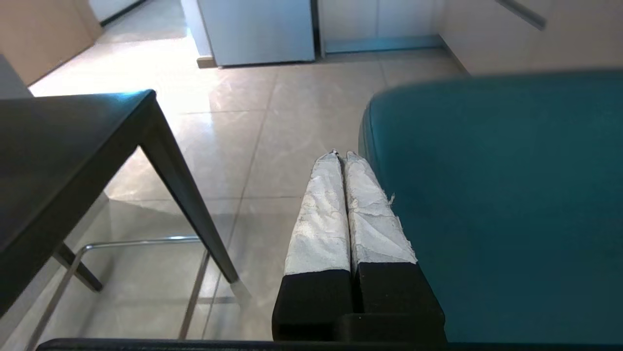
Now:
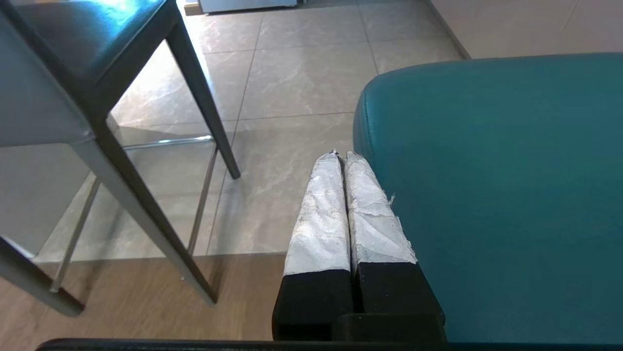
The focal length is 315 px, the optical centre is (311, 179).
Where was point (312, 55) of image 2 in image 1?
[329, 119]
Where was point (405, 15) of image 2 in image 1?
[431, 75]
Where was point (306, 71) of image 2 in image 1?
[322, 139]
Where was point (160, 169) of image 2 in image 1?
[146, 262]
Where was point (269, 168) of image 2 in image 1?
[274, 270]
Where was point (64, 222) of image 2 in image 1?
[19, 333]
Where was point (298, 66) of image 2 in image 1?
[313, 131]
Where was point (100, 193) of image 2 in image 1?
[69, 291]
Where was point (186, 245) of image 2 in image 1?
out of view
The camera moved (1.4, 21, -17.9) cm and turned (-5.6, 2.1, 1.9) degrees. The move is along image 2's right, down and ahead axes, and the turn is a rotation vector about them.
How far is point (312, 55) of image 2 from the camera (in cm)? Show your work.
Match in image 1: (329, 119)
Lens distortion: small
With the camera's turn undone = (329, 119) rotated by (5.6, -2.1, -1.9) degrees = (315, 86)
Disparity in y = 86 − 55 = 31 px
Pixels from centre = 86 − 179 = -93 px
Depth = (focal length × move down − pixels from centre × move ahead) / disparity = (315 × 21 − (-93) × (-17.9)) / 31 = (6615 − 1664.7) / 31 = 4950.3 / 31 = 159.7 cm
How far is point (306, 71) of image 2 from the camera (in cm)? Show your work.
Match in image 1: (322, 139)
Lens distortion: small
With the camera's turn undone = (322, 139) rotated by (5.6, -2.1, -1.9) degrees = (309, 107)
Disparity in y = 107 − 71 = 36 px
Pixels from centre = 107 − 179 = -72 px
Depth = (focal length × move down − pixels from centre × move ahead) / disparity = (315 × 21 − (-72) × (-17.9)) / 36 = (6615 − 1288.8) / 36 = 5326.2 / 36 = 147.9 cm
